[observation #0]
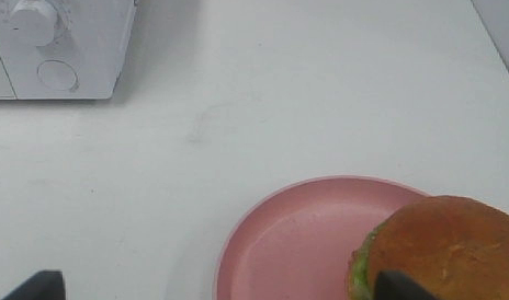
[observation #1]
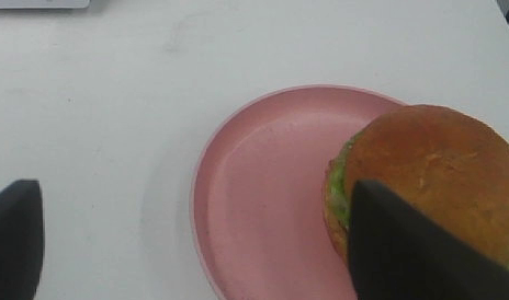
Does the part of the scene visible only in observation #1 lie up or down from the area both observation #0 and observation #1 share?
down
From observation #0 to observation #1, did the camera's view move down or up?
down
